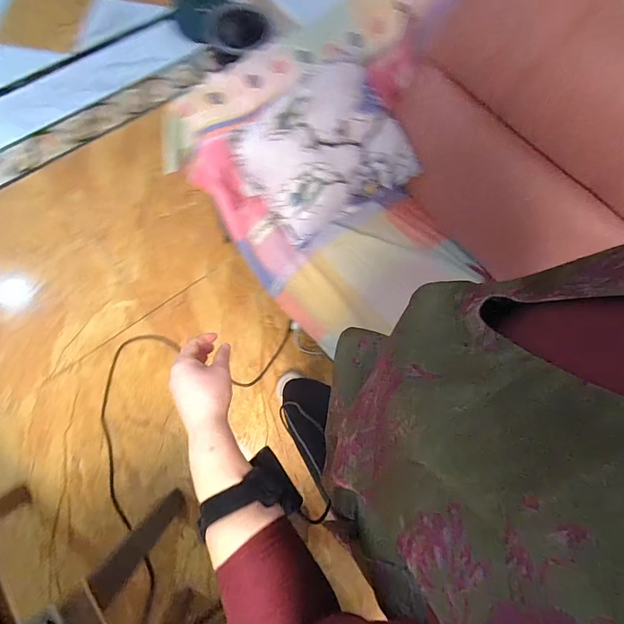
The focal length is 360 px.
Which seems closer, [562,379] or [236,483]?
[562,379]

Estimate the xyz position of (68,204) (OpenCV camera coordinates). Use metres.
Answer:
(-0.989, -0.438, 1.357)

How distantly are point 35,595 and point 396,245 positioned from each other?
145.4cm

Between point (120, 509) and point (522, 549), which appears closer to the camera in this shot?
point (522, 549)

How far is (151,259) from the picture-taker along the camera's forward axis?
4.601ft

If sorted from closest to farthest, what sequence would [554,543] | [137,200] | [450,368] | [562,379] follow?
[554,543] < [562,379] < [450,368] < [137,200]

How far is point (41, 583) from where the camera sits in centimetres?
104.6

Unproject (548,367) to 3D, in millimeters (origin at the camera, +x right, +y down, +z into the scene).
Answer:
(125, 28, 202)

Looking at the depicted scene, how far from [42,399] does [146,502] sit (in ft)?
1.673

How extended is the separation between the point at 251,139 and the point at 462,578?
88.2cm

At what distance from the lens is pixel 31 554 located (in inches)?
42.76

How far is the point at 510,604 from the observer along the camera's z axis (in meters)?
0.136

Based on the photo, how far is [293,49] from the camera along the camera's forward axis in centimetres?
88.1

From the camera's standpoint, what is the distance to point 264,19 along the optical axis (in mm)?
1547

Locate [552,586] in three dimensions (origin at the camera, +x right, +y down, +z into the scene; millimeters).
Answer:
(80, 91, 132)

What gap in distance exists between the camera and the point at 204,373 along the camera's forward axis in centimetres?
40.5

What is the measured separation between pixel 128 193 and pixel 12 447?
101.3cm

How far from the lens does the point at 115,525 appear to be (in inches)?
45.74

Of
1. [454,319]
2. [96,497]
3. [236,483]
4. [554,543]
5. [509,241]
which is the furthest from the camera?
[96,497]

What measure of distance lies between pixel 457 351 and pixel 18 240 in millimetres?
1685

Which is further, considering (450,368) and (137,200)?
(137,200)

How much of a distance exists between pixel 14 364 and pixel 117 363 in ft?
1.406

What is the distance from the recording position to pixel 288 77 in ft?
2.824
